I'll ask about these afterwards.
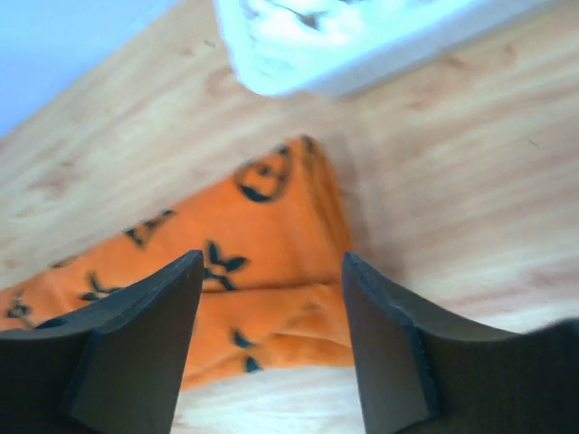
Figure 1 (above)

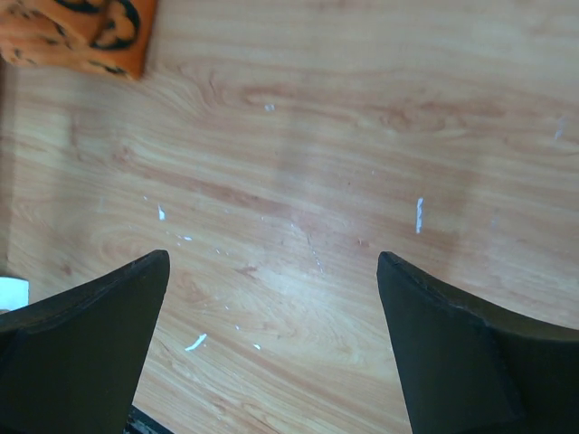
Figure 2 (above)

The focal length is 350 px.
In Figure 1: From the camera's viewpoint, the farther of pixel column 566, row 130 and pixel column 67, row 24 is pixel column 67, row 24.
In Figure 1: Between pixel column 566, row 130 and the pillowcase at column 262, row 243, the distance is 239mm.
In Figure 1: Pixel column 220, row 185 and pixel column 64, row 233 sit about 323mm from each other.
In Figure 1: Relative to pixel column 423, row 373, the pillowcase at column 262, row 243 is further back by 227mm.
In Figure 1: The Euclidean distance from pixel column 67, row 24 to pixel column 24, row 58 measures 91mm.
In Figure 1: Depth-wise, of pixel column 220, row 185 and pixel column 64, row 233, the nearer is pixel column 220, row 185.
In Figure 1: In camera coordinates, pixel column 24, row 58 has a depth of 488mm.
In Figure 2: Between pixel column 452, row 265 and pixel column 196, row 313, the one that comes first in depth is pixel column 452, row 265.
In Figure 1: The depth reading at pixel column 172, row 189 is 416mm.
